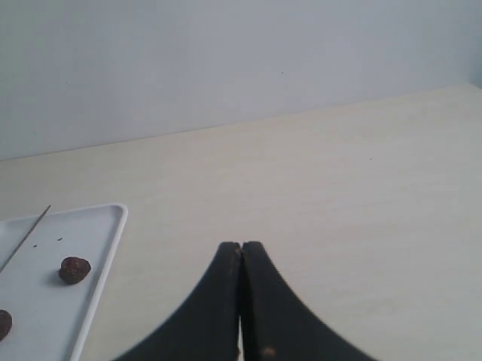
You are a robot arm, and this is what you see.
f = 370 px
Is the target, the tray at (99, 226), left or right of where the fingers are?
Left, I think.
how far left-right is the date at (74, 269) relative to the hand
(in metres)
Maybe 0.166 meters to the left.
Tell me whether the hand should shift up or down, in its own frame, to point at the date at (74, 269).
In the tool frame, the vertical direction toward the date at (74, 269) is down.
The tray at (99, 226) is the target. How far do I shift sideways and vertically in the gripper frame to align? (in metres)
You'd move 0.173 meters to the left and 0.165 meters down.
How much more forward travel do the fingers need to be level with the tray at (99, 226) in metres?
The tray at (99, 226) is 0.313 meters ahead.
